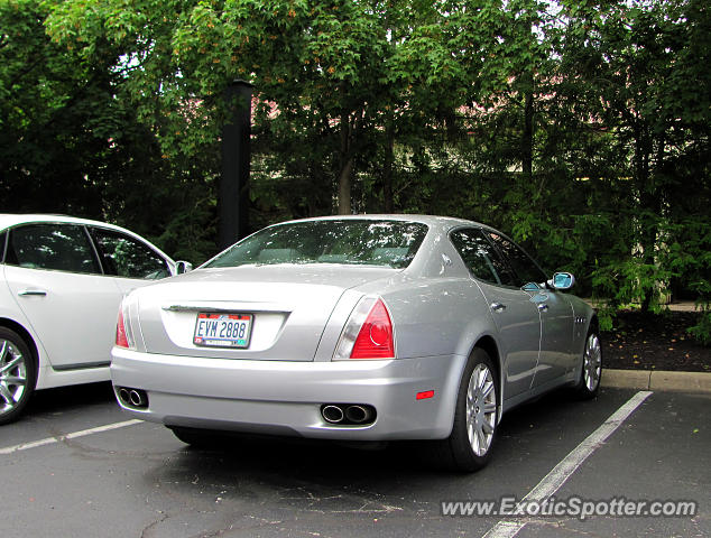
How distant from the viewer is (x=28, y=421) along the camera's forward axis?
572 centimetres

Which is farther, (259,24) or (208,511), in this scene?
(259,24)

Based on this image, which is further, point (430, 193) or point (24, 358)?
point (430, 193)

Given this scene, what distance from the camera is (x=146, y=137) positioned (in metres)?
14.2

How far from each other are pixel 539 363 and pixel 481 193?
575cm

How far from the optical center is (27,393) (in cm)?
562

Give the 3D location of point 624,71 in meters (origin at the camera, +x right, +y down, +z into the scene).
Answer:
(3.44, -2.53, 9.58)

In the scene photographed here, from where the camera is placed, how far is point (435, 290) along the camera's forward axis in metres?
4.10

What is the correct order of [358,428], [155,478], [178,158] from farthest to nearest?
[178,158] > [155,478] > [358,428]

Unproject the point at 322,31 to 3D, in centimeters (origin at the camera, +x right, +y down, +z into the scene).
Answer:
(-37, -267, 843)

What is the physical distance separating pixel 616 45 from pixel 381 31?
9.75 feet

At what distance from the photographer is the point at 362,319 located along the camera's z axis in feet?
11.9

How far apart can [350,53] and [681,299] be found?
17.6 ft

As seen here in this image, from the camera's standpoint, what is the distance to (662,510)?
146 inches

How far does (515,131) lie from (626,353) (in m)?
3.59

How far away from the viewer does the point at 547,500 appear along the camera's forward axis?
3.84 m

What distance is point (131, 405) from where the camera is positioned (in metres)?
4.05

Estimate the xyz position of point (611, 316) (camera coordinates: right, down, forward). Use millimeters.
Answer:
(3309, 616, 9664)

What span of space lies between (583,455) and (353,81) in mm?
4995

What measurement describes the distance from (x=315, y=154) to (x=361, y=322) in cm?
745

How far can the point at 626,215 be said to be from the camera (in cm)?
970

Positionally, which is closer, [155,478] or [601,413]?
[155,478]

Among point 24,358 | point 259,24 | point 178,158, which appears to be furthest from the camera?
point 178,158
